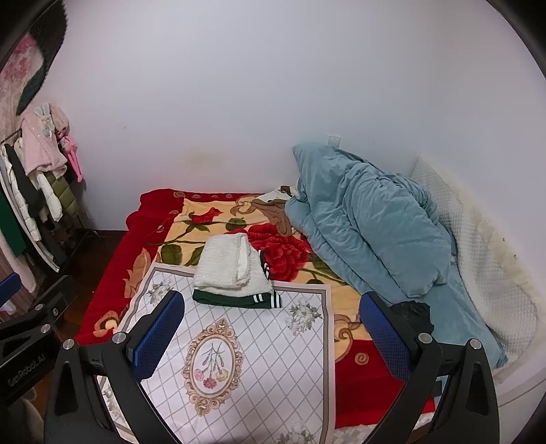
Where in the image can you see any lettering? This photo doesn't show any lettering.
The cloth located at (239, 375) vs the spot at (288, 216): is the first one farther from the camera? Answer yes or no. no
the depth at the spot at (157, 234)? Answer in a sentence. Its depth is about 1.292 m.
